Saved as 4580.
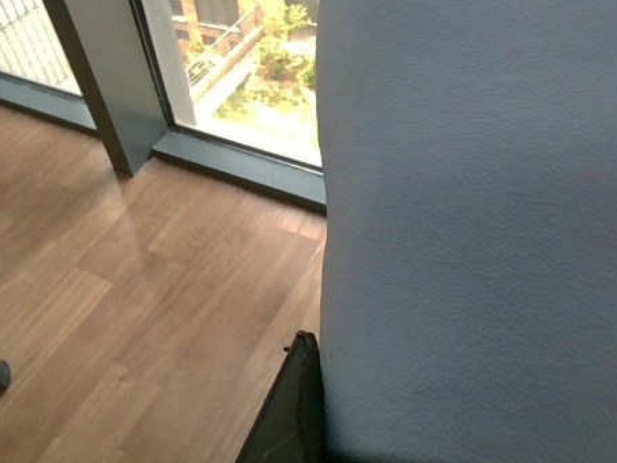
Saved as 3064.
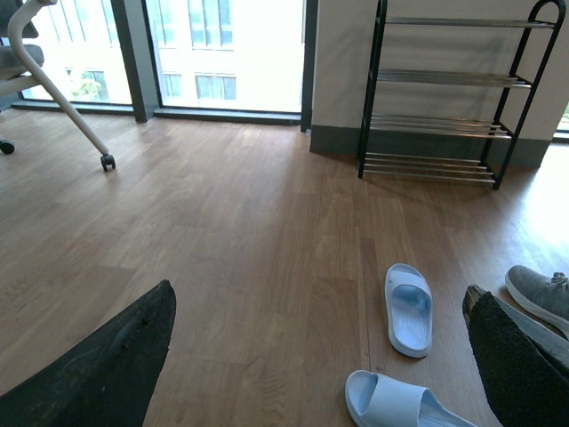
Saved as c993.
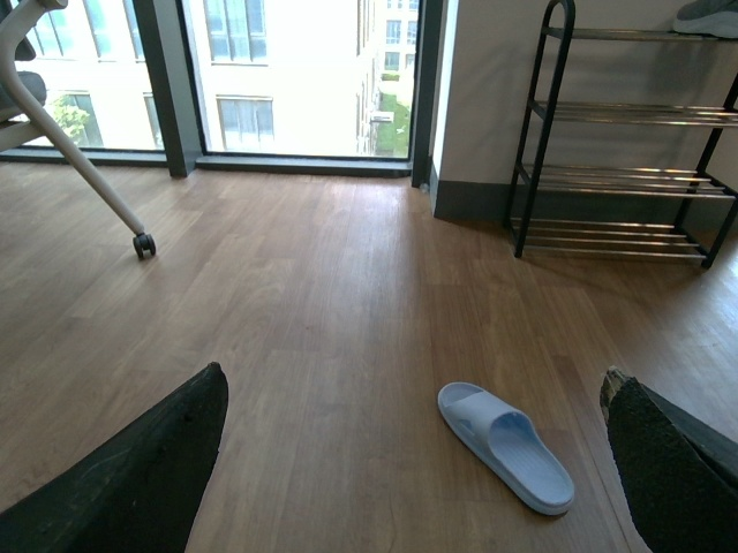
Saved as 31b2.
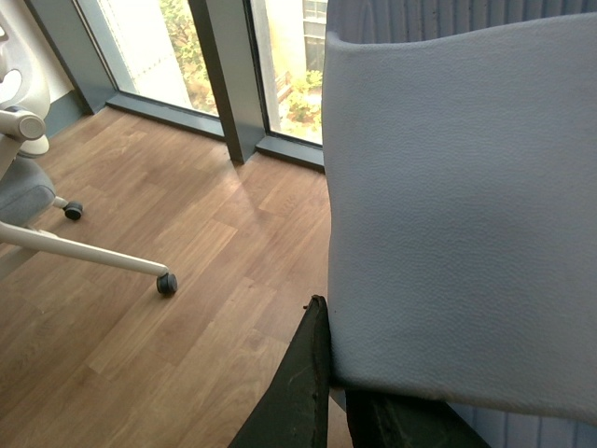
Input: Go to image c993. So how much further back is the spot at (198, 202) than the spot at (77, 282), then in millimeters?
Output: Approx. 423 mm.
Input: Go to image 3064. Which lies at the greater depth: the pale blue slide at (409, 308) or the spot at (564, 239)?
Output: The spot at (564, 239).
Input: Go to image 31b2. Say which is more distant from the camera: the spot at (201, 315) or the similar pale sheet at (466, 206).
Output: The spot at (201, 315).
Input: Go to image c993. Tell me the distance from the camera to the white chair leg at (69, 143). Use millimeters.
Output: Approx. 940 mm.
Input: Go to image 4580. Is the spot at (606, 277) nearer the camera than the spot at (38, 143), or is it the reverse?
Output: The spot at (606, 277).
